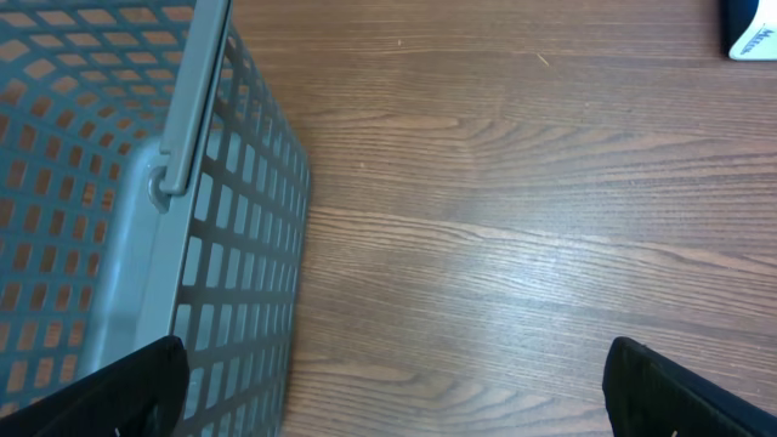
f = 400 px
Prompt: alignment move for the grey basket at [196, 149]? No need to be exact.
Response: 95 millimetres left, 19 millimetres up

Prompt: Would the hand remain short of the grey basket at [196, 149] following a 72 millimetres forward move along its axis? True or false?
Response: true

